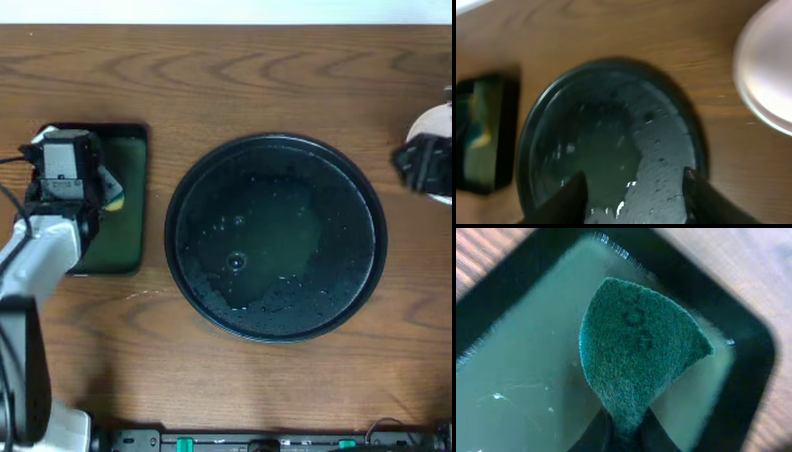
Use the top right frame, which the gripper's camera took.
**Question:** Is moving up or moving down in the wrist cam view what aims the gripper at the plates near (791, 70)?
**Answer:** It has to go up to point at the plates near (791, 70).

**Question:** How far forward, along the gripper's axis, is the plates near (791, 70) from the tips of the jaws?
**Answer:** About 17.9 cm along the axis.

